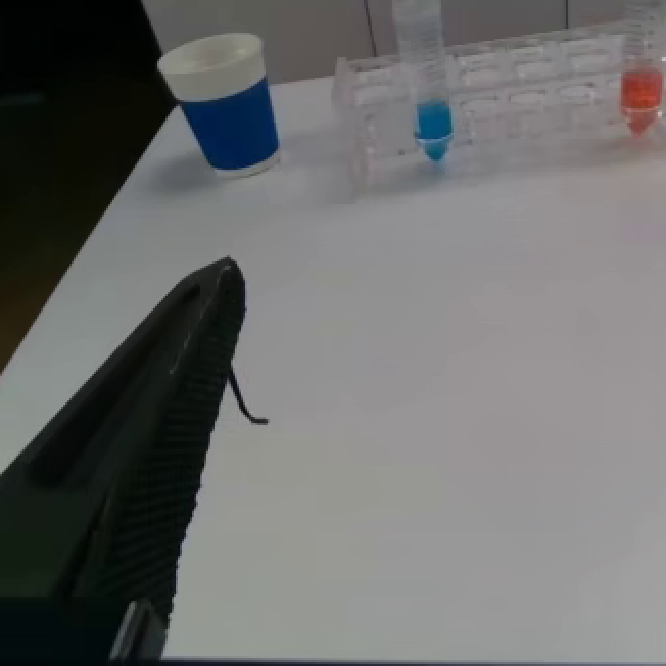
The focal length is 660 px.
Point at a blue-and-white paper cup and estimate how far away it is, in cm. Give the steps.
Location: (215, 76)
Endpoints: (207, 37), (230, 176)
Span in pixels = √((230 − 207)² + (176 − 37)²) = 141 px
Physical span ≈ 10.7 cm
Depth = focal length × physical span ÷ span in pixels = 660 × 10.7 ÷ 141 = 50.1 cm
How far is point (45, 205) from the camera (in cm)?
223.7
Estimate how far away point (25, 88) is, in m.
3.052
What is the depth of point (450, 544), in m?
0.267
